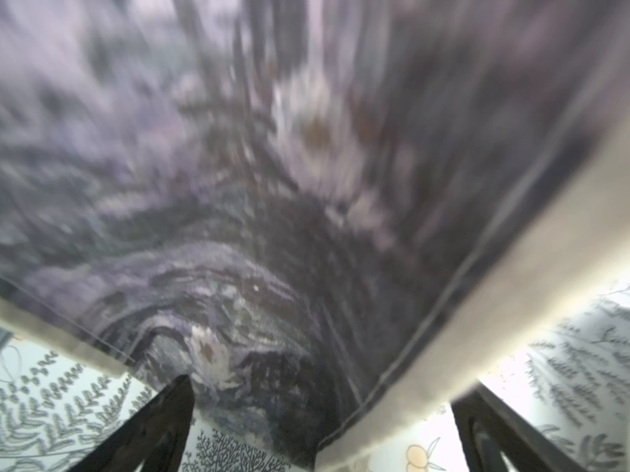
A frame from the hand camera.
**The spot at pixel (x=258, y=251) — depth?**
10.2 cm

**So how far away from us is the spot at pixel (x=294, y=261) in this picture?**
9.3 cm

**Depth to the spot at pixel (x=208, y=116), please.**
7.0 cm

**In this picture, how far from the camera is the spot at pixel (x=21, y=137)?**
5.8 cm

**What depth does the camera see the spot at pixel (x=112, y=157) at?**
6.8 cm

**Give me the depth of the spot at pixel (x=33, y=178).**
6.5 cm

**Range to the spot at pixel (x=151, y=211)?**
8.5 cm

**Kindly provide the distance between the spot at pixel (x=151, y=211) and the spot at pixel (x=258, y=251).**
3.7 cm

